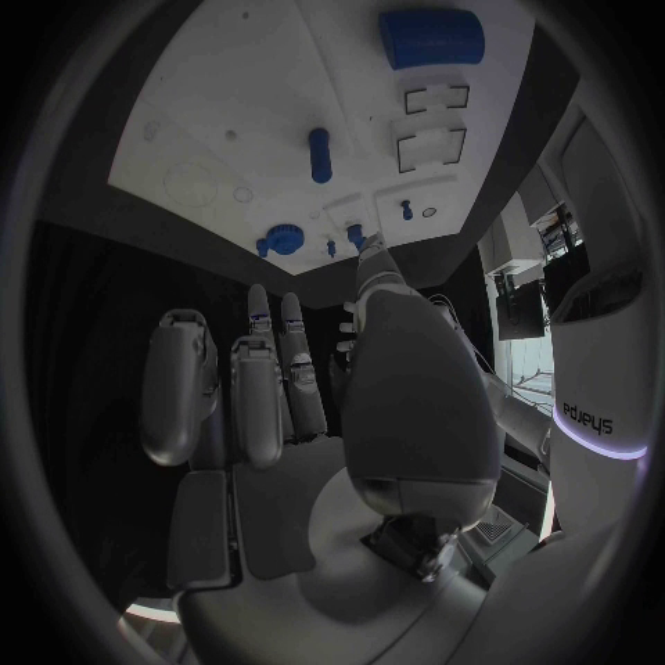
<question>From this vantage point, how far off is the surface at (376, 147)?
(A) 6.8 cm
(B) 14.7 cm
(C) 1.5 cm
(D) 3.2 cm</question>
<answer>B</answer>
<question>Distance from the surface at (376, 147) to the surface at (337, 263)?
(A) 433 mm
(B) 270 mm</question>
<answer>B</answer>
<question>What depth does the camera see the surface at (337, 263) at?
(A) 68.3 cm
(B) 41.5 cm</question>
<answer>B</answer>
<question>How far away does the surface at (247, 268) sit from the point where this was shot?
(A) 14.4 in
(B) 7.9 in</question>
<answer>A</answer>
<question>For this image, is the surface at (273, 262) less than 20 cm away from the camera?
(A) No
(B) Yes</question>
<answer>A</answer>
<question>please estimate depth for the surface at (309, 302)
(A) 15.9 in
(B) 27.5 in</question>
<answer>B</answer>
